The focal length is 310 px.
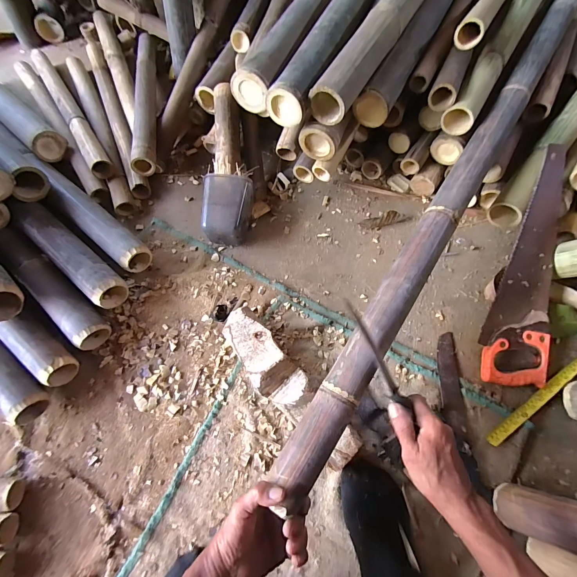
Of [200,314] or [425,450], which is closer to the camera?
[425,450]

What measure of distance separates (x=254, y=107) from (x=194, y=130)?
1.164ft

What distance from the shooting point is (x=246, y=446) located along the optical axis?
55.7cm

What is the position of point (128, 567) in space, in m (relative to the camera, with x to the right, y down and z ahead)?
(-0.254, 0.442, 0.487)

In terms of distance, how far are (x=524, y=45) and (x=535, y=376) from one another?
0.782 meters

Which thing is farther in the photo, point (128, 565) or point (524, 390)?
point (524, 390)

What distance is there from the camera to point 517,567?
12.47 inches

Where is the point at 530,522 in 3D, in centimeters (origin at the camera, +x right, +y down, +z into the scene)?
(35.8, 34.7, 45.4)

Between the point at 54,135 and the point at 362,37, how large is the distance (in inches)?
29.53

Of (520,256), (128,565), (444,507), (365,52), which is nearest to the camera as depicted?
(444,507)

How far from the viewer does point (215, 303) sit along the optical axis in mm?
667

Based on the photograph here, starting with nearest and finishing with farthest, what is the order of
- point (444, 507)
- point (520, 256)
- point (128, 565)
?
point (444, 507), point (128, 565), point (520, 256)

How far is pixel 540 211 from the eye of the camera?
61.5cm

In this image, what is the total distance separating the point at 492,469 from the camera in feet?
1.726

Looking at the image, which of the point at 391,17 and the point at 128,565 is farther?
the point at 391,17

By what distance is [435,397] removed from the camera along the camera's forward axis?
0.582 meters

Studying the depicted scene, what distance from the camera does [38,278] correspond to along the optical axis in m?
0.636

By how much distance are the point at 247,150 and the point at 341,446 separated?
688 mm

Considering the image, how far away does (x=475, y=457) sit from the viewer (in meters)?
0.539

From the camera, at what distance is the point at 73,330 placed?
591 millimetres

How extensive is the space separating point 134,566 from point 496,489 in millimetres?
599

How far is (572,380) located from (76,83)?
1.449 meters

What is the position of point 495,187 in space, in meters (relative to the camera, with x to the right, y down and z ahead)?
(0.476, -0.233, 0.705)
